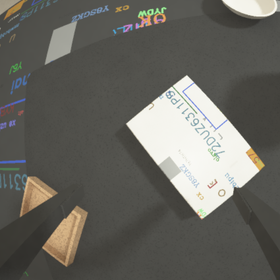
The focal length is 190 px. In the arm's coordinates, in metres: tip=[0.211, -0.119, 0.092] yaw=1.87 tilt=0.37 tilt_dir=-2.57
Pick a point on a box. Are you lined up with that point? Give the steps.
Box: pixel (195, 146)
Spot straight below the gripper: (167, 184)
Gap right in the image ≈ 0.028 m
Gap up in the image ≈ 0.036 m
Image right, in the arm's axes = (cos(yaw), sin(yaw)) = (cos(1.87), sin(1.87)) = (-0.295, 0.956)
Image up, in the arm's axes = (-sin(yaw), cos(yaw)) = (-0.956, -0.295)
Move = gap right × image right + gap up × image up = 0.028 × (-0.295, 0.956) + 0.036 × (-0.956, -0.295) = (-0.043, 0.016) m
New position = tip + move = (0.211, -0.119) + (-0.043, 0.016) = (0.168, -0.103) m
Distance to move = √((-0.043)² + 0.016²) = 0.046 m
Lined up (within 0.02 m)? 0.046 ≥ 0.02, so no
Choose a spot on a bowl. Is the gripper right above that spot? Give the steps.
Bowl: pixel (248, 0)
Spot straight below the gripper: (167, 184)
Gap right in the image ≈ 0.117 m
Gap up in the image ≈ 0.247 m
Image right, in the arm's axes = (cos(yaw), sin(yaw)) = (cos(1.87), sin(1.87)) = (-0.295, 0.956)
Image up, in the arm's axes = (-sin(yaw), cos(yaw)) = (-0.956, -0.295)
Move = gap right × image right + gap up × image up = 0.117 × (-0.295, 0.956) + 0.247 × (-0.956, -0.295) = (-0.271, 0.039) m
New position = tip + move = (0.211, -0.119) + (-0.271, 0.039) = (-0.060, -0.080) m
Distance to move = √((-0.271)² + 0.039²) = 0.274 m
Lined up (within 0.02 m)? 0.274 ≥ 0.02, so no
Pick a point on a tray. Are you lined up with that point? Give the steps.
Tray: pixel (65, 228)
Spot straight below the gripper: (167, 184)
Gap right in the image ≈ -0.128 m
Gap up in the image ≈ -0.064 m
Image right, in the arm's axes = (cos(yaw), sin(yaw)) = (cos(1.87), sin(1.87)) = (-0.295, 0.956)
Image up, in the arm's axes = (-sin(yaw), cos(yaw)) = (-0.956, -0.295)
Move = gap right × image right + gap up × image up = -0.128 × (-0.295, 0.956) + (-0.064) × (-0.956, -0.295) = (0.099, -0.103) m
New position = tip + move = (0.211, -0.119) + (0.099, -0.103) = (0.310, -0.222) m
Distance to move = √(0.099² + (-0.103)²) = 0.143 m
Lined up (within 0.02 m)? 0.143 ≥ 0.02, so no
